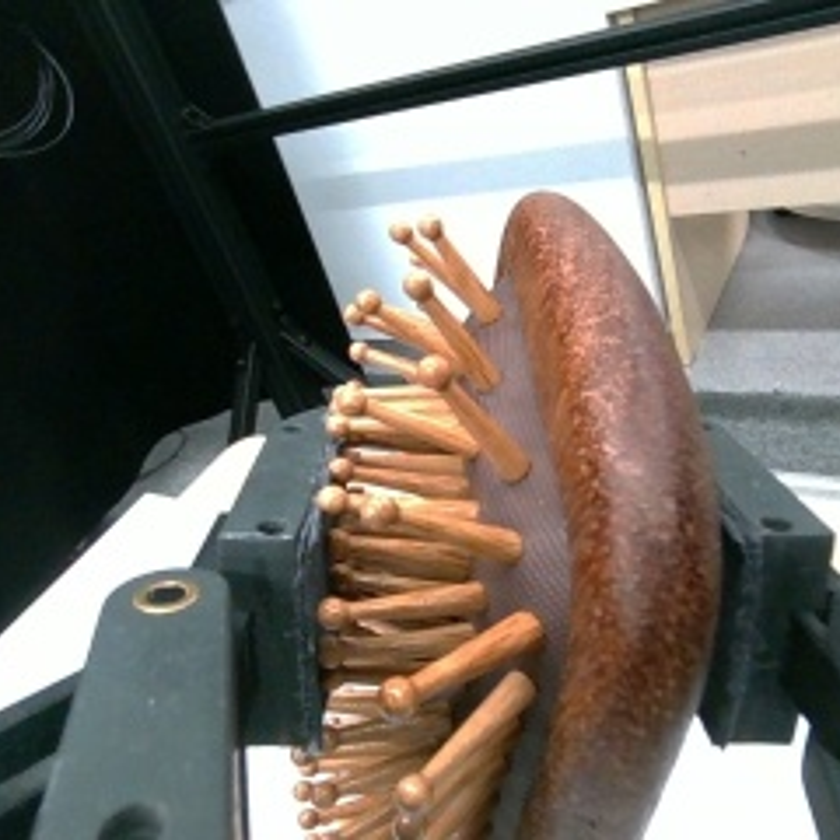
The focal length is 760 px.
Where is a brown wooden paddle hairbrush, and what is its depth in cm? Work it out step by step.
Pixel: (519, 502)
Opposite edges: (320, 505), (714, 537)
Size in pixels = sqrt((714 - 320)**2 + (537 - 505)**2) = 395 px
Actual size ~ 4.2 cm
Distance from the camera = focal length * actual size / size in pixels = 760 * 4.2 / 395 = 8.1 cm
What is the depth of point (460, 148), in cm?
140.9
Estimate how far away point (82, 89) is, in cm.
133.3
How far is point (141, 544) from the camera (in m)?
0.52
